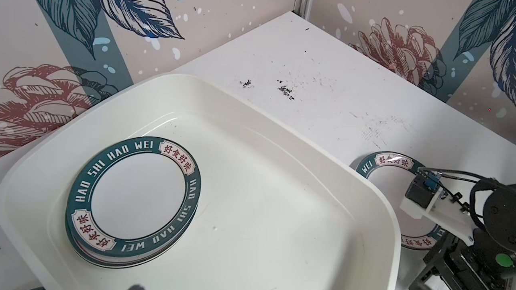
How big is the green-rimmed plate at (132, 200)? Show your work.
Actual size ~ 17.9 cm
Opposite edges: (67, 202), (197, 202)
Apparent size = 197 - 67 = 130 px
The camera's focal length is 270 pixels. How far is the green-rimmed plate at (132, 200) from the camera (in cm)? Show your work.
Distance = focal length * actual size / apparent size = 270 * 17.9 / 130 = 37.2 cm
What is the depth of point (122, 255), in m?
0.356
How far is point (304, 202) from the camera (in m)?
0.458
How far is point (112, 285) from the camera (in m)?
0.356
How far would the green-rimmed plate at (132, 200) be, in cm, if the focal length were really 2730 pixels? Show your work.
Distance = focal length * actual size / apparent size = 2730 * 17.9 / 130 = 375.9 cm
